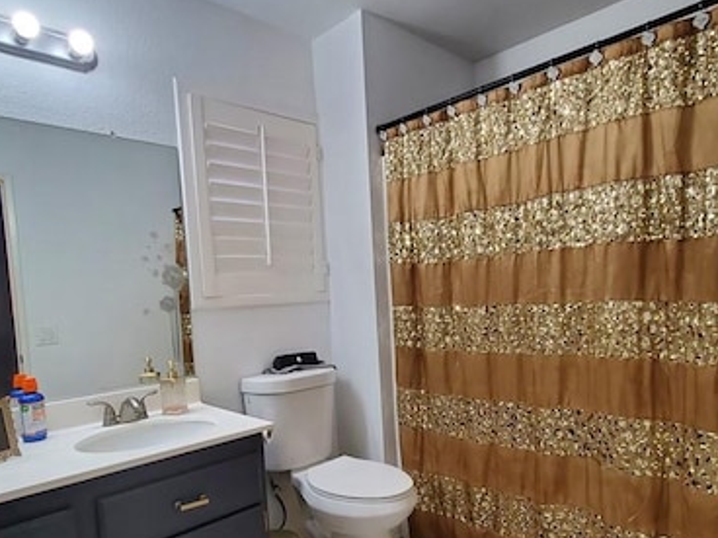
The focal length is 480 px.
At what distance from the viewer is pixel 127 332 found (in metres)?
1.79

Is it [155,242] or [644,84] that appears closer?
[644,84]

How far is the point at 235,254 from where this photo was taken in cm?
213

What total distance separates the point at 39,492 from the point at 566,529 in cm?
173

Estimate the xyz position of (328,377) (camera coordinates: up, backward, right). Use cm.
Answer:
(-51, -216, -14)

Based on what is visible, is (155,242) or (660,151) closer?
(660,151)

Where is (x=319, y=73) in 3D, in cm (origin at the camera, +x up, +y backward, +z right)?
(92, -252, -20)

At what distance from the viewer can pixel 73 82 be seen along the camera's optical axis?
6.00 feet

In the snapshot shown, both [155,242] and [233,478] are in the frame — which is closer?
[233,478]

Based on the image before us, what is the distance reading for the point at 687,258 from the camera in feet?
4.84

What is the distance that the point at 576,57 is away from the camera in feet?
5.81

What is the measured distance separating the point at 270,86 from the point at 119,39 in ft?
2.09

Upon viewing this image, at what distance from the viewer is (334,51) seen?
2.45 m

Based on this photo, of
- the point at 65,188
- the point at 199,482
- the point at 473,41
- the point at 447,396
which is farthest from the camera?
the point at 473,41

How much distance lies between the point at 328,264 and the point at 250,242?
0.44 meters

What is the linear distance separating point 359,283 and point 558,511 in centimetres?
128

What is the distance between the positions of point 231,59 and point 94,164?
0.79 metres

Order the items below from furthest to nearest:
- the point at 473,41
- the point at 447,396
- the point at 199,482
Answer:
the point at 473,41 → the point at 447,396 → the point at 199,482

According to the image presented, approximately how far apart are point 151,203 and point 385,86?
1.18 metres

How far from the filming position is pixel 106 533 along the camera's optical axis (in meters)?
1.19

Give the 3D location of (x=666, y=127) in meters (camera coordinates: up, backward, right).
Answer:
(0.40, -1.55, 0.91)

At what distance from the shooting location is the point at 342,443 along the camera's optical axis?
2350mm

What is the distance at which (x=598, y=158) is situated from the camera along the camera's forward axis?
1.68 m
